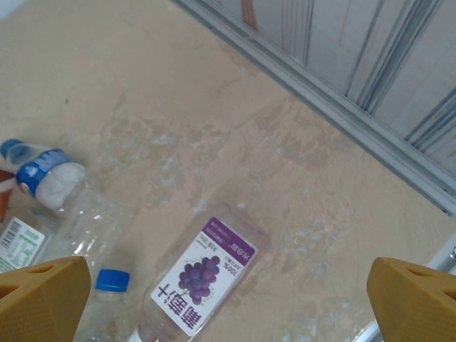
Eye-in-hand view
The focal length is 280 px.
Suppose the lens faces south horizontally: is the blue cap @ column 112, row 281 more to the east or west of the image centre?
[A] west [B] east
B

In a left-right mirrored copy of this photo, which side shows the blue cap @ column 112, row 281, right or left?
[A] left [B] right
B

Measuring distance in pixels from the image's bottom edge, which of the blue-capped bottle @ column 48, row 174 or the blue cap @ column 112, row 281 is farther?
[A] the blue-capped bottle [B] the blue cap
A

Scanning the photo from the right edge inward, does the blue-capped bottle @ column 48, row 174 show up earlier than the grape-label bottle @ column 214, row 258?
[A] no [B] yes
A

